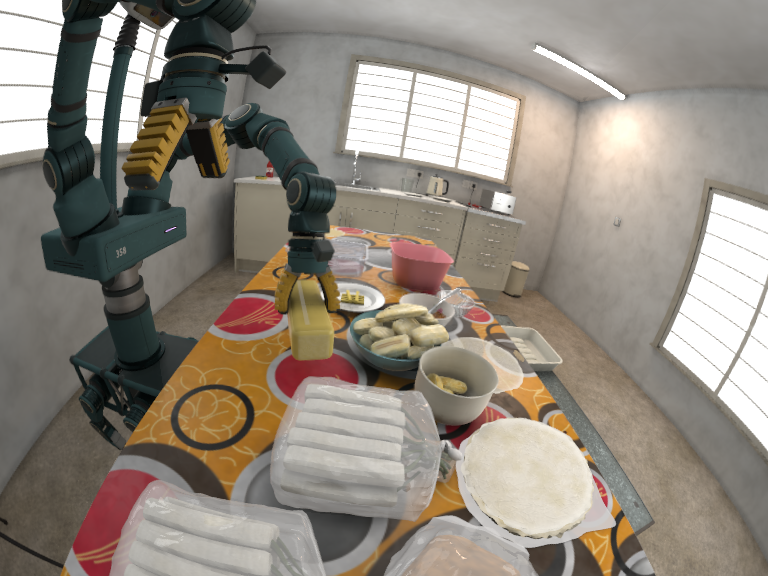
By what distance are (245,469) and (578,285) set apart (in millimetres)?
3385

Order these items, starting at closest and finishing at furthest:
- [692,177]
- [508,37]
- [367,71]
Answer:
1. [692,177]
2. [508,37]
3. [367,71]

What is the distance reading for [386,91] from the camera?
2.51m

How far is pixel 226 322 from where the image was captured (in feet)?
1.91

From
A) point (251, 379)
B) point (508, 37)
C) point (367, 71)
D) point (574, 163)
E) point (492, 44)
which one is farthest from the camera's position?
point (574, 163)

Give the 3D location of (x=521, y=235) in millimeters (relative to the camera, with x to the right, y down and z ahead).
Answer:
(1664, -636, 3221)

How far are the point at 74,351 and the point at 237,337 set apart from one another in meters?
1.39

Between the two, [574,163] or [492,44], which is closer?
[492,44]

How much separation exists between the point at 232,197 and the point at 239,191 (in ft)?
2.25

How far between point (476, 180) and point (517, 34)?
1647 millimetres

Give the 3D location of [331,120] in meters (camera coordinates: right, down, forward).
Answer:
(-0.539, -1.718, 2.617)

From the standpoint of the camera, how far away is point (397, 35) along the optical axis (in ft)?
7.10

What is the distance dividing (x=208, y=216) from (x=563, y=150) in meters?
4.01

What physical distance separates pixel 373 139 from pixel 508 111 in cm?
155.4

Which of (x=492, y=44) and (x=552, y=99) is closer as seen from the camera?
(x=492, y=44)

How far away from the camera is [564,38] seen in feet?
4.59

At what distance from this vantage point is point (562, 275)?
303.4cm

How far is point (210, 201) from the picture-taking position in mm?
2364

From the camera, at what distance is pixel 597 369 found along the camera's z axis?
1.92 meters

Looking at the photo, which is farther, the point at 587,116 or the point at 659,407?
the point at 587,116

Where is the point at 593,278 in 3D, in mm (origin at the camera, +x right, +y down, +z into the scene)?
(2189, -99, 2499)

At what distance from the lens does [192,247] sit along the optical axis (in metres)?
2.18

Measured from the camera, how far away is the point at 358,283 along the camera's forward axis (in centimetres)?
90.7
